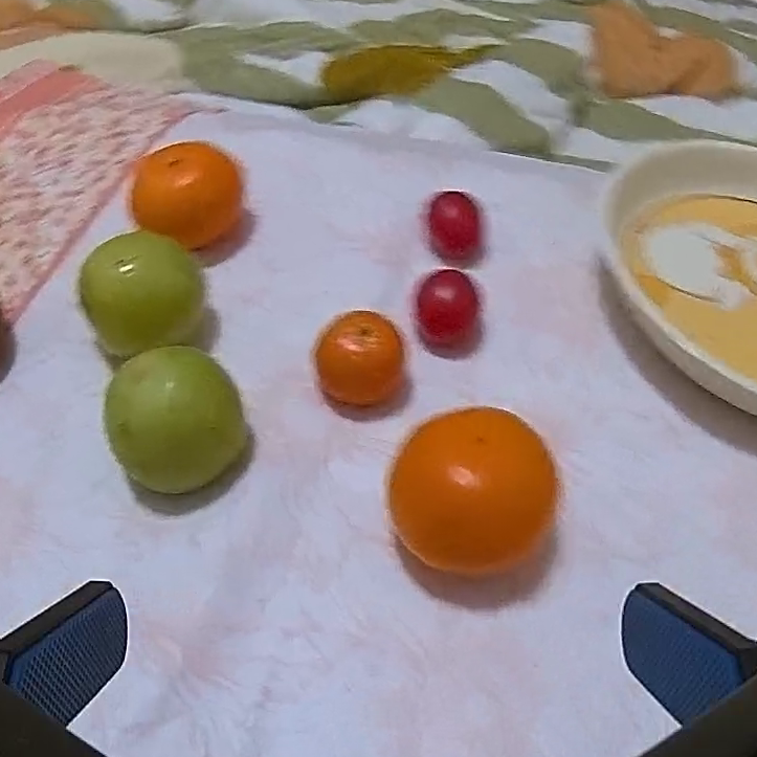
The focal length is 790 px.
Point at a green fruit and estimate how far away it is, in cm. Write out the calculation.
Pixel: (175, 419)
Edges: (145, 352), (202, 486)
Span in the image = √((202 − 145)² + (486 − 352)²) = 146 px
True span ≈ 5.3 cm
Distance from the camera = focal length × true span ÷ span in the image = 790 × 5.3 ÷ 146 = 28.7 cm
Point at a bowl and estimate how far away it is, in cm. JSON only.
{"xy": [669, 173], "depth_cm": 39.5}
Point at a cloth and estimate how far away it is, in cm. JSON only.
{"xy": [343, 7], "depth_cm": 96.6}
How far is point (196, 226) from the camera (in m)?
0.36
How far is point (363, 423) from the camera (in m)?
0.31
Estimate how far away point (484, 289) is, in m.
0.36
